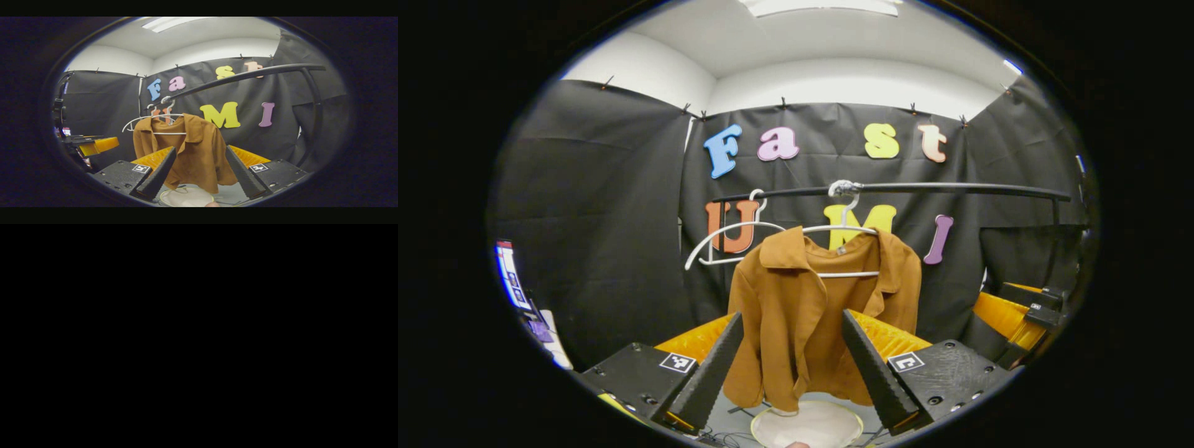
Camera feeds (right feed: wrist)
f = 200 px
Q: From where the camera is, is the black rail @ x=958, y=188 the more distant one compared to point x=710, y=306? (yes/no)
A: No.
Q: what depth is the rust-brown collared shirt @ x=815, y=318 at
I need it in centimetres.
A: The rust-brown collared shirt @ x=815, y=318 sits about 28.2 cm away.
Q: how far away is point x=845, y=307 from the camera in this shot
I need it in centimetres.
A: That's 32.7 cm.
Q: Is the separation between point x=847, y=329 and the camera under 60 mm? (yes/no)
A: No.
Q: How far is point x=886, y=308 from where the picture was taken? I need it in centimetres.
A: 28.8 cm, roughly.
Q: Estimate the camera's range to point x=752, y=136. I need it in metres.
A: Maybe 0.992 m.
